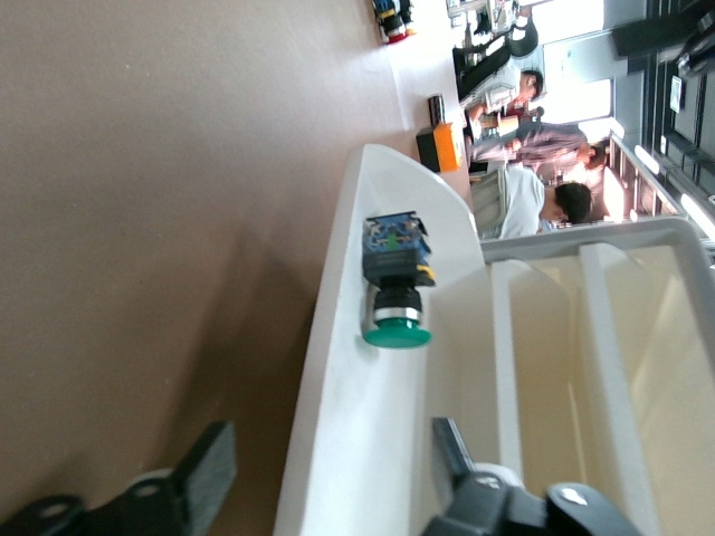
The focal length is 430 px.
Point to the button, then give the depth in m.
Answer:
(393,279), 0.253 m

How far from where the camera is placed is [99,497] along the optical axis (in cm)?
18.2

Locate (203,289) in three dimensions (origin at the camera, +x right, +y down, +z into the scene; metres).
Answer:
(-0.091, 0.010, 0.249)

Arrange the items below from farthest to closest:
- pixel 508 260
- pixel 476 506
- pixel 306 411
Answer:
pixel 508 260 > pixel 306 411 > pixel 476 506

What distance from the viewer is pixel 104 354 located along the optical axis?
0.618 ft

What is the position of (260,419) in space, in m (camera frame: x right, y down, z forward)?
(-0.067, 0.098, 0.290)

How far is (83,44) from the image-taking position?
19.1cm

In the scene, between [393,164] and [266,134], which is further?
[266,134]

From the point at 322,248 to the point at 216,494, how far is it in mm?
280

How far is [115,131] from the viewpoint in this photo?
0.664 ft

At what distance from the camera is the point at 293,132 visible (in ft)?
1.19

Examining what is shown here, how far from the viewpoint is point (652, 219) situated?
31.5 centimetres

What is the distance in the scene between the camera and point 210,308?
9.97 inches

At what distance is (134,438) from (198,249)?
4.06 inches

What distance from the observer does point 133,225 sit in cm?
20.8

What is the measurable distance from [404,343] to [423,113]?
28.35 inches

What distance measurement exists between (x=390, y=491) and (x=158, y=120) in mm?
271

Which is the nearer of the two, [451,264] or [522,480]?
[522,480]
